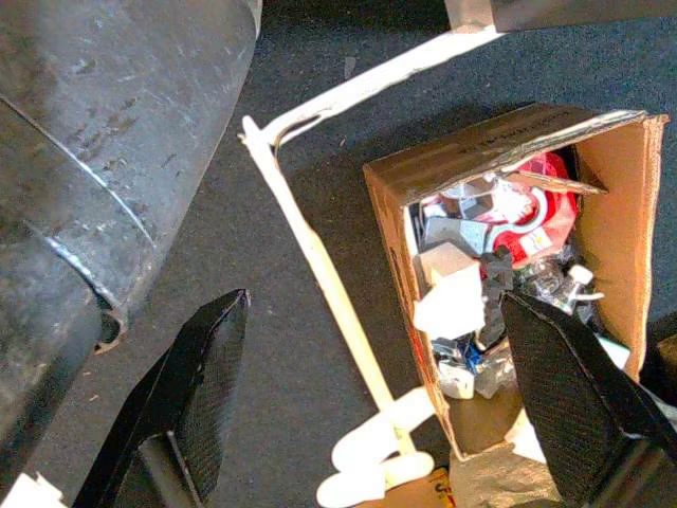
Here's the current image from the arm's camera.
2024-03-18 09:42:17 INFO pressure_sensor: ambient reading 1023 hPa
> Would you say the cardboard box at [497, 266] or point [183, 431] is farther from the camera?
the cardboard box at [497, 266]
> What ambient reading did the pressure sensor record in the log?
The pressure sensor recorded an ambient reading of 1023 hPa.
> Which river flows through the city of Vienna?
The Danube.
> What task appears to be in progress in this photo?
Possibly picking up or sorting assorted items.
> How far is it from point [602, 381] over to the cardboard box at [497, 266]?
444 millimetres
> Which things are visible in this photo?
The photo shows an open cardboard box of assorted items, a long pale stick-like object, a large dark scuffed object, dark gripper fingers and a dark floor.
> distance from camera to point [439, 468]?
750 millimetres
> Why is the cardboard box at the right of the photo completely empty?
It is not empty; it holds assorted items.
